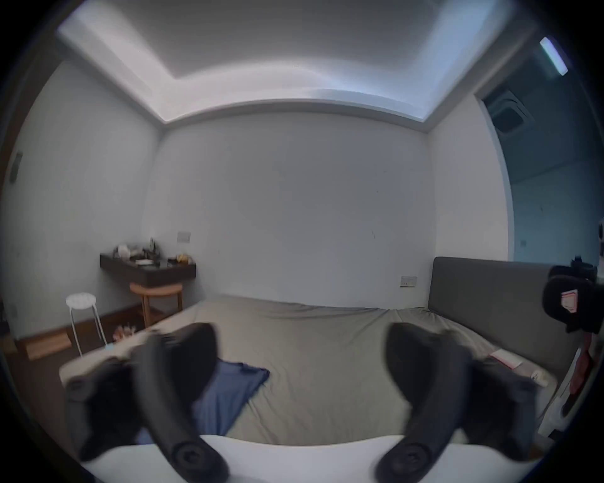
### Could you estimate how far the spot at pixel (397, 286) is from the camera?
143.2 cm

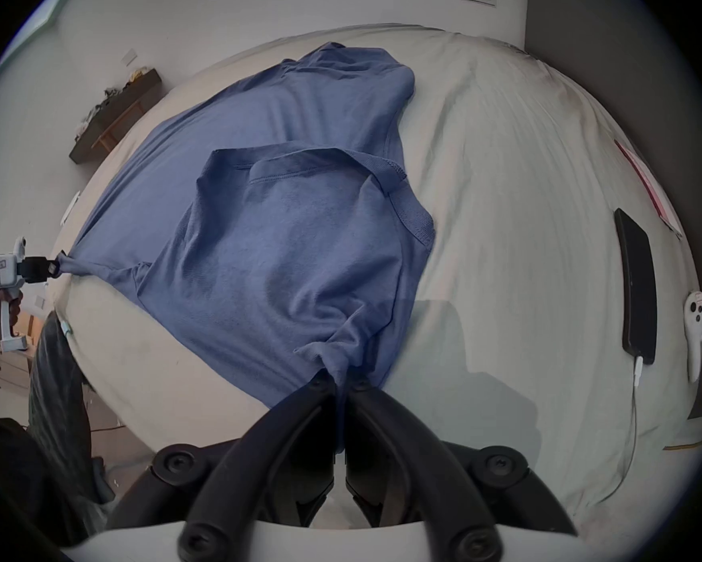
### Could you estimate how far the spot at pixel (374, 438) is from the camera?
6.7 cm

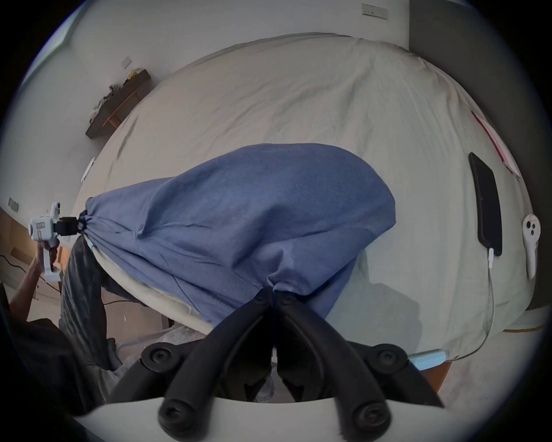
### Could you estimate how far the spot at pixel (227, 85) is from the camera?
31.1 cm

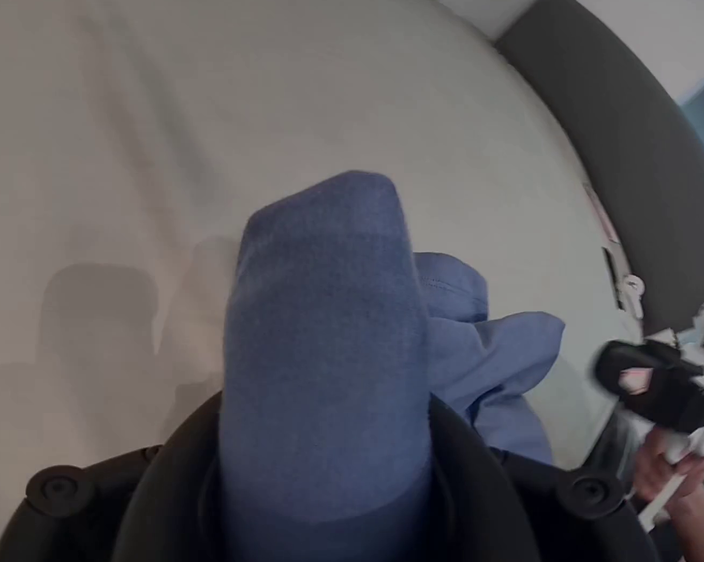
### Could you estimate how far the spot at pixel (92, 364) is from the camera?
9.4 cm

